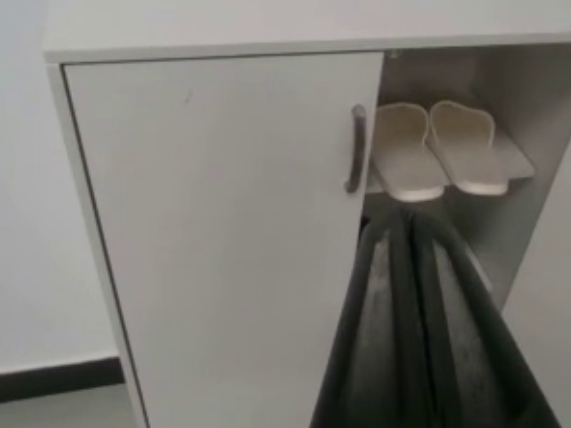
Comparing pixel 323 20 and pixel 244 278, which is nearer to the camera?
pixel 323 20

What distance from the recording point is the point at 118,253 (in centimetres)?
56.0

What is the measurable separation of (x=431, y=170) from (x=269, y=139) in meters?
0.232

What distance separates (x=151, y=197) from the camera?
1.745 feet

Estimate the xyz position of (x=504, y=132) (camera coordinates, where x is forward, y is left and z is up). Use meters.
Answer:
(0.773, -0.276, 0.103)

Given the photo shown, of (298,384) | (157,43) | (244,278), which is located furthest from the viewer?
(298,384)

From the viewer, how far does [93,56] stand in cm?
44.8

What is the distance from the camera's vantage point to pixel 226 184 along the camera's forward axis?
21.35 inches

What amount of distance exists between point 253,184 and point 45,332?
1.979ft

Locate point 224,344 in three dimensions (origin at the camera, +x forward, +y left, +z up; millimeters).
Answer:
(680, 64, -141)

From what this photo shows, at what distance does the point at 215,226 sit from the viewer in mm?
569

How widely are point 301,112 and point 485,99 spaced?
0.407 meters

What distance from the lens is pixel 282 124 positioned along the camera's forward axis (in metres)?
0.517

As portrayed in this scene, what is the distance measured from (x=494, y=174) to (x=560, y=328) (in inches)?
9.06

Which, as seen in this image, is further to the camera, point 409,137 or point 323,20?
point 409,137

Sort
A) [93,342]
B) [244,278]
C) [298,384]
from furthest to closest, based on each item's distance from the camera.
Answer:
[93,342], [298,384], [244,278]

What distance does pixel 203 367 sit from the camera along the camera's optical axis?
696 millimetres

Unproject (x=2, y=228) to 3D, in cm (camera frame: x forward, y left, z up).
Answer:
(86.4, 36.5, -2.1)

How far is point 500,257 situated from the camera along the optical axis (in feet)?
2.588

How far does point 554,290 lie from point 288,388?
0.347 meters

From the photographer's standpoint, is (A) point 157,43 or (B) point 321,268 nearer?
(A) point 157,43

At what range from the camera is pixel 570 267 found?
2.274ft

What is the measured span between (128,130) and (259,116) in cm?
9.9
